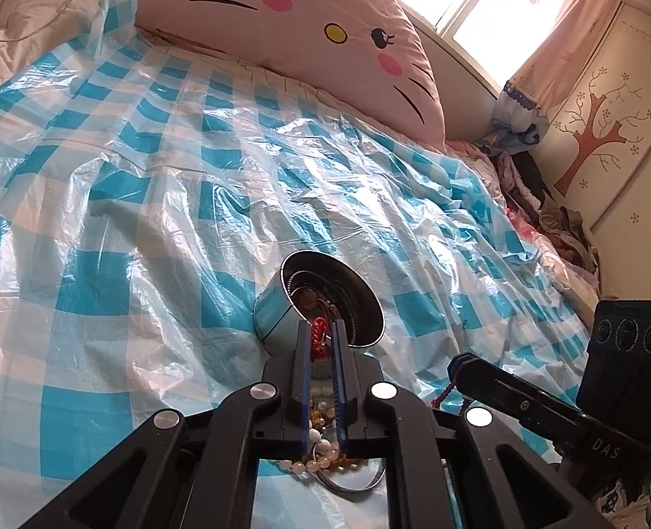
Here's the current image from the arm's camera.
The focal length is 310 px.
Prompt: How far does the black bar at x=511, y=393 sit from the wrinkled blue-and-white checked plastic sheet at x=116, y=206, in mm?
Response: 301 millimeters.

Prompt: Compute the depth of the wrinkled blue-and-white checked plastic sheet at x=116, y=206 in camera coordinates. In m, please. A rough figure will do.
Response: 0.22 meters.

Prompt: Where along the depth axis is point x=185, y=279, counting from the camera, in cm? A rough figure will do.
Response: 21 centimeters.

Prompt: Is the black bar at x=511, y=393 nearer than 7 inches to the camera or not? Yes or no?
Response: Yes.

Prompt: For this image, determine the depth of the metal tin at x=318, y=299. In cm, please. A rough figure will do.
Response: 27 centimeters.

